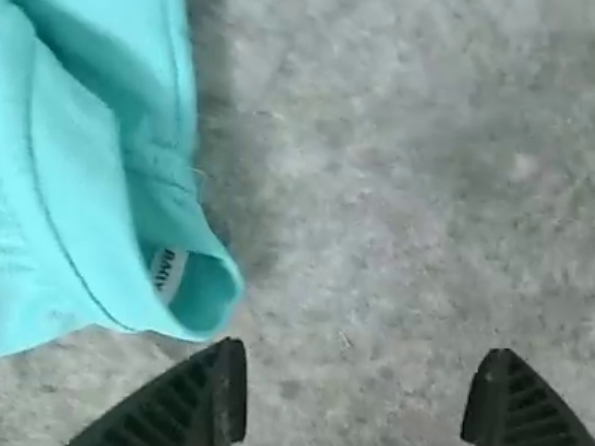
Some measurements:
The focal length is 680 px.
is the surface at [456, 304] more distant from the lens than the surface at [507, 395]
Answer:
Yes
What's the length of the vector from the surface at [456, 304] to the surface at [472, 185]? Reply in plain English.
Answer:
The estimated distance from the surface at [472, 185] to the surface at [456, 304] is 3.6 cm.
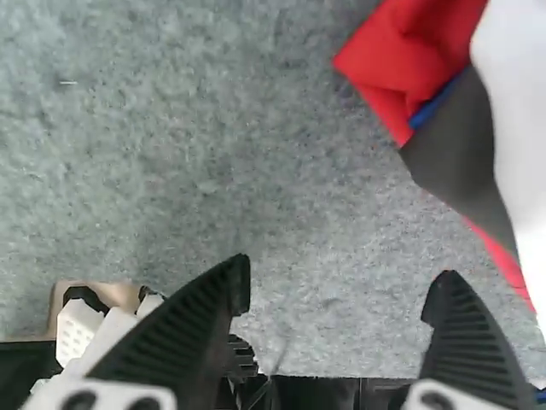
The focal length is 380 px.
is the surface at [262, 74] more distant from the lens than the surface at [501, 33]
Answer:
Yes
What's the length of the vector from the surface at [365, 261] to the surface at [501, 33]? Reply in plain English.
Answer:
The estimated distance from the surface at [501, 33] to the surface at [365, 261] is 14.9 cm.
